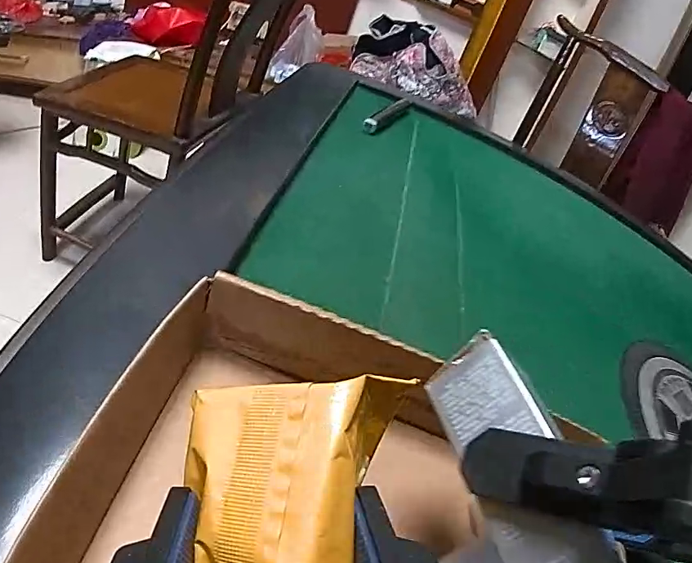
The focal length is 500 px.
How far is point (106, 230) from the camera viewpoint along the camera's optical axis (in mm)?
1357

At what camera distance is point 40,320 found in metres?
0.191

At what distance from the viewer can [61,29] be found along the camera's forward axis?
1.790 m

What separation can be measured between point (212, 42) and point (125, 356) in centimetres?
80.8

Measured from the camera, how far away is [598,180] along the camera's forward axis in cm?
125.4

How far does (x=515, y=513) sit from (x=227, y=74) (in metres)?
1.043

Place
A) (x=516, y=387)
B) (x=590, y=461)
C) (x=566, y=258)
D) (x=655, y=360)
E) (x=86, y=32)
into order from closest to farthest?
(x=590, y=461), (x=516, y=387), (x=655, y=360), (x=566, y=258), (x=86, y=32)

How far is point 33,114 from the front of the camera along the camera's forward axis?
1.812 m

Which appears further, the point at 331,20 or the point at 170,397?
the point at 331,20

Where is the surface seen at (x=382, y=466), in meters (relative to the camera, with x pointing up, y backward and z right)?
(-0.077, -0.203, 0.017)

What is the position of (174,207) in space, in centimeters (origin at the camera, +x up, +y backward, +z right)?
(4.6, -28.2, -9.9)

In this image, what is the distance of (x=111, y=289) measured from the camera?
219 millimetres

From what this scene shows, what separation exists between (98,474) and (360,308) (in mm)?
171

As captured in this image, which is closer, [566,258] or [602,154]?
[566,258]

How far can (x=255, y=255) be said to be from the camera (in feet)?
0.919

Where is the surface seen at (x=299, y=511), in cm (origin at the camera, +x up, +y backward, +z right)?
(-4.6, -9.3, -0.9)

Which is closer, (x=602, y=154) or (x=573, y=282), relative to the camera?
(x=573, y=282)

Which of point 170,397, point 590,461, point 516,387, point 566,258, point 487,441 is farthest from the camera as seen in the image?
point 566,258

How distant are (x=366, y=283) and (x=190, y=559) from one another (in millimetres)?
218

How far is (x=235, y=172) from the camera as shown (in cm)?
33.2

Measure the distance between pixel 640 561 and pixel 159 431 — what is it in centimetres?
24.2

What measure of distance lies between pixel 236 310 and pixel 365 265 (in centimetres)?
12.2

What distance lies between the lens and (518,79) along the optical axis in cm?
204.3
